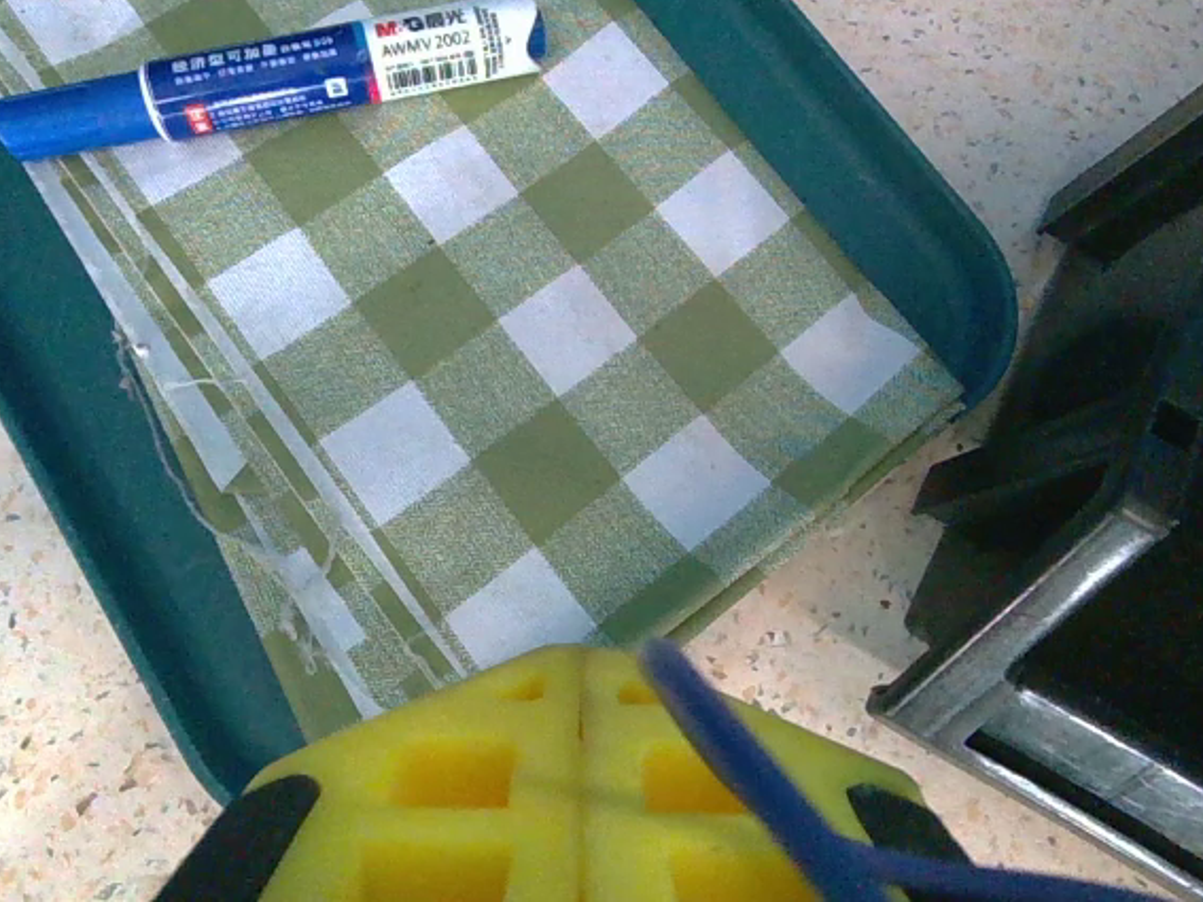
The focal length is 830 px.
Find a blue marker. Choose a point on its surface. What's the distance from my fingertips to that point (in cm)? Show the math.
Where the fingertips would meet: at (579, 695), depth ≈ 9.3 cm
Blue marker: at (272, 79), depth ≈ 19.2 cm
Forward = object depth - fingertip depth = 19.2 - 9.3 = 9.9 cm
Right of the fingertips ≈ -7.0 cm
Down from the fingertips ≈ -10.7 cm
Straight-line distance = √(forward² + right² + down²) = √(9.9² + (-7.0)² + (-10.7)²) = 16.2 cm
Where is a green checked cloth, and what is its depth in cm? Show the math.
Position in the image: (529, 310)
Opposite edges: (123, 339), (671, 53)
Span in the image = √((671 - 123)² + (339 - 53)²) = 618 px
Physical span ≈ 15.3 cm
Depth = focal length · physical span / span in the image = 830 · 15.3 / 618 = 20.5 cm
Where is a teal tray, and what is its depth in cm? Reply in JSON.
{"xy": [826, 117], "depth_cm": 22.6}
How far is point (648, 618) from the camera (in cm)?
17.0
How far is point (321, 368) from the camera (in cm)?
18.9
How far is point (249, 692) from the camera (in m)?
0.167
